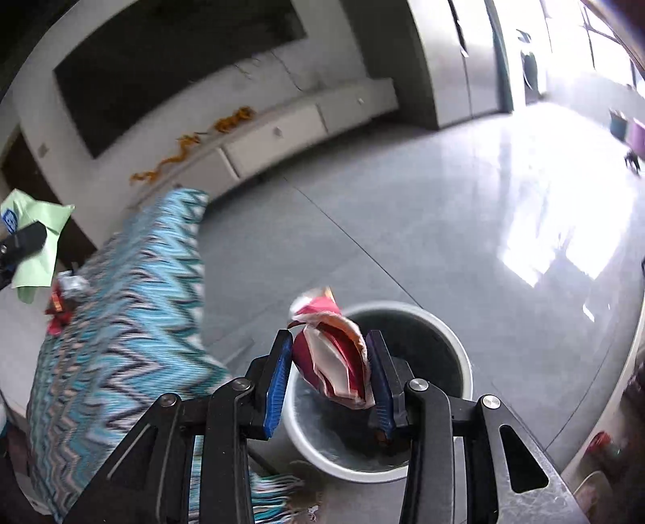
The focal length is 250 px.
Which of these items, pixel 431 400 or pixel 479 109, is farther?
pixel 479 109

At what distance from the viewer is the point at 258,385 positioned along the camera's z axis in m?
0.077

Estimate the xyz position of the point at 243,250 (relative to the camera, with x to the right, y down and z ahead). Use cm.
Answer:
(-35.6, -9.9, 102.4)

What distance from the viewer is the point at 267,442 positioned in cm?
48.1

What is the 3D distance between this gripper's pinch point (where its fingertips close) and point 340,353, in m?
0.026

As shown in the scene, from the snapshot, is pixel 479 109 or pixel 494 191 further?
pixel 479 109

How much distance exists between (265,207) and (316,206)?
1.026ft

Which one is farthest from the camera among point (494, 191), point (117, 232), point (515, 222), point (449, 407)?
point (494, 191)

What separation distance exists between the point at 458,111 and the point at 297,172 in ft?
3.804

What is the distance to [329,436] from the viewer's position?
1.086ft

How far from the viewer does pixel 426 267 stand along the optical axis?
0.687m

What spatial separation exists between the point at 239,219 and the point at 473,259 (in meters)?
1.093

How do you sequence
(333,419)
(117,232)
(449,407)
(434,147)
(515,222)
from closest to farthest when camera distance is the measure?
(449,407) < (333,419) < (117,232) < (515,222) < (434,147)

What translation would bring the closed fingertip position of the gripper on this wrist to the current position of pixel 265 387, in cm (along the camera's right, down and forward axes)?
(-2.1, 0.1, -5.4)

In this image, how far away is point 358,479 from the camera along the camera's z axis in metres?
0.208

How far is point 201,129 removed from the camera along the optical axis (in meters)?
1.215

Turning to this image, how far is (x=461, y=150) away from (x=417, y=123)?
18.56 inches

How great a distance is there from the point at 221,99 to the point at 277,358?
5.476ft

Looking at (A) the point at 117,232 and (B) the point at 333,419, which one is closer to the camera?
(B) the point at 333,419

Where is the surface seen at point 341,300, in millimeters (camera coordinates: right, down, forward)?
(41, 76, 705)

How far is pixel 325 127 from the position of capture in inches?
51.87

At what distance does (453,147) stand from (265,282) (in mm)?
1195

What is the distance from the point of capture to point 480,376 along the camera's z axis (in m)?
0.444

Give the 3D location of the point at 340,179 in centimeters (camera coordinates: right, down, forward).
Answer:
(6.5, -47.6, 118.8)

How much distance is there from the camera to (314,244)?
0.906 meters

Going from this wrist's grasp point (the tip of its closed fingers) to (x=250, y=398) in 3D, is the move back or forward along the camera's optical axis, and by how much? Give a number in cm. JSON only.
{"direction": "back", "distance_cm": 5.6}

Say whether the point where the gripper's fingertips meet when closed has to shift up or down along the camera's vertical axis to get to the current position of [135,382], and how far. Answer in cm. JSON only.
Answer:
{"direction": "down", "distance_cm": 5.7}
